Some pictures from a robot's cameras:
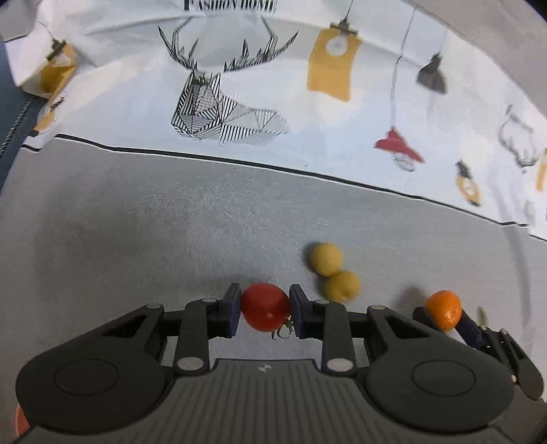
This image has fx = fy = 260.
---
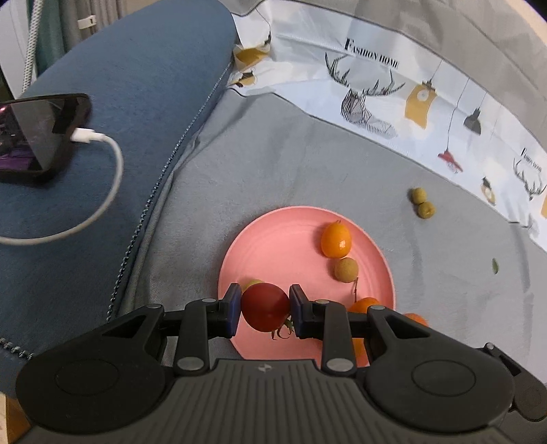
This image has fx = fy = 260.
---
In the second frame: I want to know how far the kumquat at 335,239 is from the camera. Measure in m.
Looks like 0.273 meters.
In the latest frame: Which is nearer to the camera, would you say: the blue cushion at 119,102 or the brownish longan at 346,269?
The nearer one is the blue cushion.
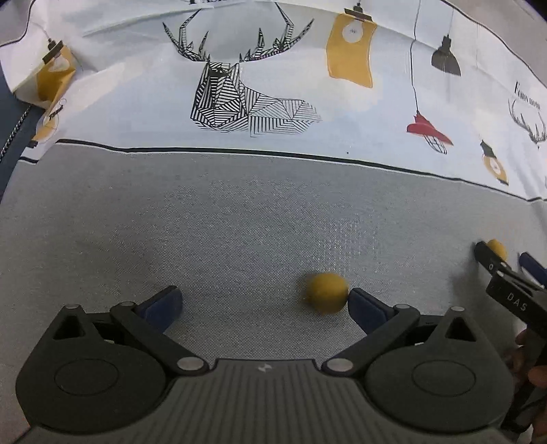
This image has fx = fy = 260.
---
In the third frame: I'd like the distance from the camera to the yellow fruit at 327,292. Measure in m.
0.148 meters from the camera.
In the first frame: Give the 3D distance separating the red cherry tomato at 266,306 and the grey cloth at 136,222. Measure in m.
It's about 0.129 meters.
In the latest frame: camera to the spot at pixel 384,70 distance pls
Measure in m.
Its depth is about 0.261 meters.
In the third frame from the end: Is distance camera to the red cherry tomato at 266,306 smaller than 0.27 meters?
Yes
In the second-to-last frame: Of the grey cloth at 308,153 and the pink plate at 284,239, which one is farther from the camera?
I think the grey cloth.
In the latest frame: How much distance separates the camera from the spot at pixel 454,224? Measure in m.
Close to 0.196 meters.
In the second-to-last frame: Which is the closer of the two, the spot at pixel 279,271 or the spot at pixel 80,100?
The closer one is the spot at pixel 80,100.
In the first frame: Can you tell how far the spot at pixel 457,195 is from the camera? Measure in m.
About 0.274 meters.
